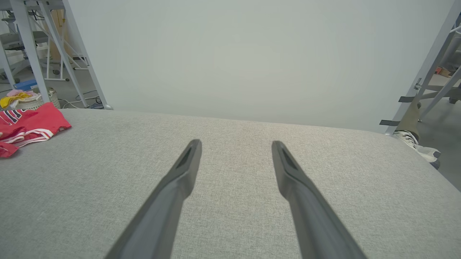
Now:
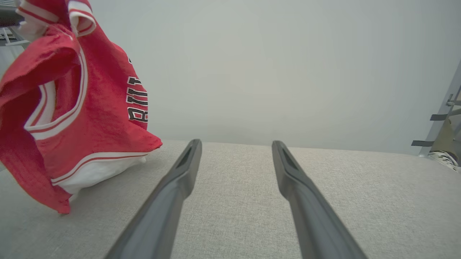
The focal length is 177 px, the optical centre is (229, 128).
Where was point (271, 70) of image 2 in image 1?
[255, 45]
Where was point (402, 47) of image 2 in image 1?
[380, 29]
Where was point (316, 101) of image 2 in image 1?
[297, 79]
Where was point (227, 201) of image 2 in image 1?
[205, 169]
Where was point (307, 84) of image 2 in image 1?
[289, 62]
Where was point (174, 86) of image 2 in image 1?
[155, 57]
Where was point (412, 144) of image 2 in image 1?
[381, 123]
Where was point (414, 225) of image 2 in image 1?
[366, 190]
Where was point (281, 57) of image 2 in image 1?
[265, 32]
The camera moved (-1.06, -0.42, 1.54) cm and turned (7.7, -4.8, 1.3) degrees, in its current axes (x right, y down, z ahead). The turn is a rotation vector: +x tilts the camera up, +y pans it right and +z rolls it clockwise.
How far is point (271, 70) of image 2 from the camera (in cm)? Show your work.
In image 1: (255, 45)
Lens distortion: small
Corrected for the turn = (255, 45) rotated by (-7.7, 4.8, -1.3) degrees = (267, 71)
Parallax in x = 267 − 271 = -4 px, too small to triangulate
Depth ≈ 57.2 cm
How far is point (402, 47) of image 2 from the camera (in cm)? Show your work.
In image 1: (380, 29)
Lens distortion: too large to triangulate
Depth ≈ 46.5 cm
